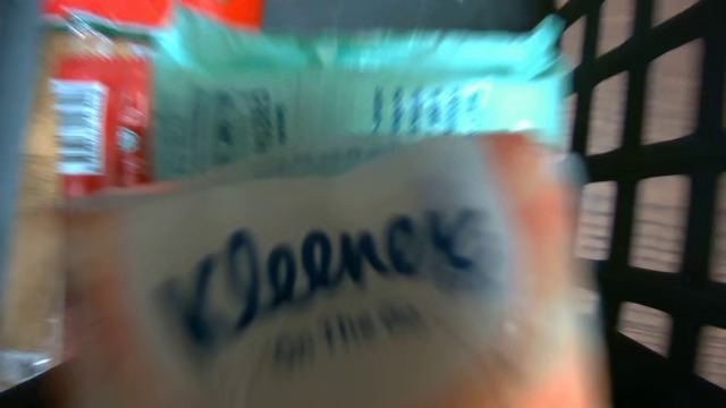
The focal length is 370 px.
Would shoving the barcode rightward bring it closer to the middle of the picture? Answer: yes
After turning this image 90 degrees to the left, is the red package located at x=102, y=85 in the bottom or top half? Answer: bottom
